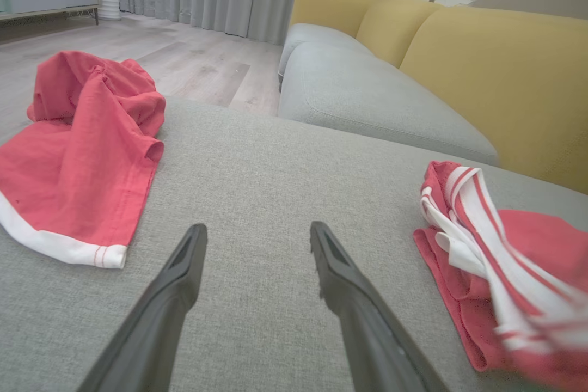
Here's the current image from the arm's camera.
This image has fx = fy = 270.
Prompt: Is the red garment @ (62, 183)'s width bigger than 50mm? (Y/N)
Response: Y.

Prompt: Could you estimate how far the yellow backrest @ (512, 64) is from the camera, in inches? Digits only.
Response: 29.7

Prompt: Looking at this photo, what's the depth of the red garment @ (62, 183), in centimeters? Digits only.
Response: 19.7

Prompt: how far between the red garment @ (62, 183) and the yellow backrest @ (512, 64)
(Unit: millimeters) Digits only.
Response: 1144

